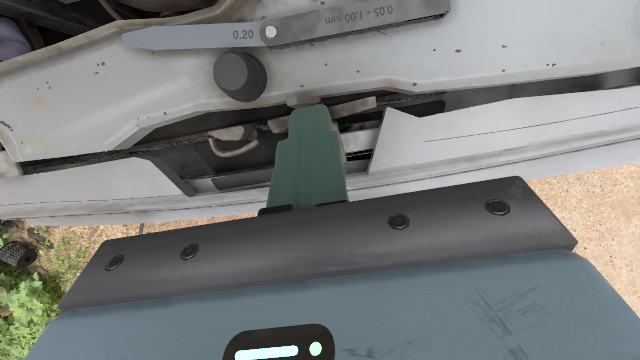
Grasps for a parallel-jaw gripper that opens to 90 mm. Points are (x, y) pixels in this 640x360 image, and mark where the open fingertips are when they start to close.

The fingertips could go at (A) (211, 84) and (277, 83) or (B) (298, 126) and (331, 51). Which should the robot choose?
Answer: A

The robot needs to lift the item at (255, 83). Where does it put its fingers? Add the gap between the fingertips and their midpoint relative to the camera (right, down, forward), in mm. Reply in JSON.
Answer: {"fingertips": [[233, 115], [258, 40]], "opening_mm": 47, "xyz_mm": [-45, -61, 163]}

